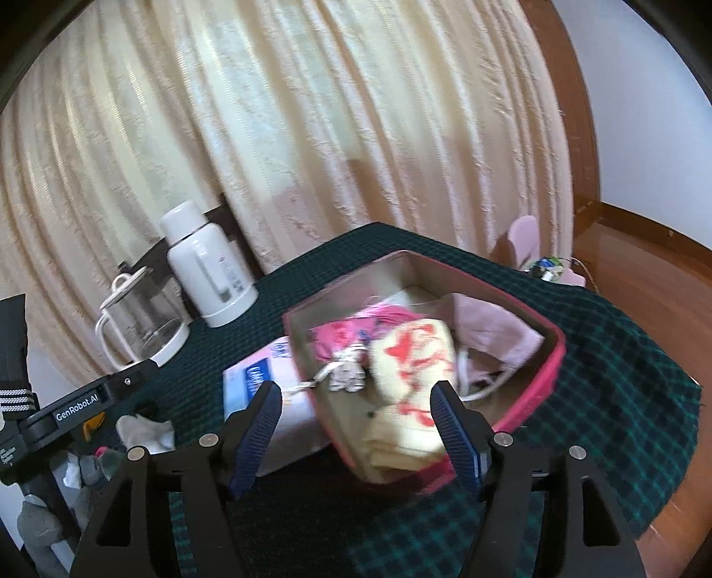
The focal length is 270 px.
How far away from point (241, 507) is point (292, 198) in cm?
71.8

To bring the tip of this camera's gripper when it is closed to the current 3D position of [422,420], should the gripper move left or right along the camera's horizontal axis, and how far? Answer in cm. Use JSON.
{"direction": "right", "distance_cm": 4.1}

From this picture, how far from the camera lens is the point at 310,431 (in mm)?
204

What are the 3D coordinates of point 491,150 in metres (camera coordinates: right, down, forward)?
(0.484, -0.590, 0.779)

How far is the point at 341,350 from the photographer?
0.837ft

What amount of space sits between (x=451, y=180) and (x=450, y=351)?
730 mm

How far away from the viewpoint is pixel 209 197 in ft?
2.01

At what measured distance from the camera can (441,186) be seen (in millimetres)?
746

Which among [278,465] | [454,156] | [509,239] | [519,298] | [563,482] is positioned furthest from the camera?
[509,239]

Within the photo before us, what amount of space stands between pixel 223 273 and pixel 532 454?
0.50m

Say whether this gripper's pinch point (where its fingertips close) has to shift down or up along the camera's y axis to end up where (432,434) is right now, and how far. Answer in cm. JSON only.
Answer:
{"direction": "down", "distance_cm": 4.1}

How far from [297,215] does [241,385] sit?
59.9 cm

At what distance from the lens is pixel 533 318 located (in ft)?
0.61

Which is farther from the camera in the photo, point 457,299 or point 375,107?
point 375,107

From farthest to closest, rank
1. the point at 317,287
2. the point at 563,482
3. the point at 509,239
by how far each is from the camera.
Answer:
the point at 509,239
the point at 317,287
the point at 563,482

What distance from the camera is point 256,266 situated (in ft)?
2.24

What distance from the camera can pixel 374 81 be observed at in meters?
0.54

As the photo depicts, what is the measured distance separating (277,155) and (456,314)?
665 millimetres

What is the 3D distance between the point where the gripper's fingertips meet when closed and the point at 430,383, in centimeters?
7.5

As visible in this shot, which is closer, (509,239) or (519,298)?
(519,298)

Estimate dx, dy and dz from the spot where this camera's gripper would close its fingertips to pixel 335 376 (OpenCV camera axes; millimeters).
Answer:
(-20, 19, 108)

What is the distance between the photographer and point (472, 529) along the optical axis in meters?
0.13

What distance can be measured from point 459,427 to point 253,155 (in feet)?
2.47

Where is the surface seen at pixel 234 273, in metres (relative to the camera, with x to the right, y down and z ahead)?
(-0.229, -0.075, 0.472)

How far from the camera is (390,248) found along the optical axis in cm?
49.8

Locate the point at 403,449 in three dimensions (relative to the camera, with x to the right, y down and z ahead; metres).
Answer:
(0.030, 0.087, 0.160)

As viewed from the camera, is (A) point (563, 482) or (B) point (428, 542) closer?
(A) point (563, 482)
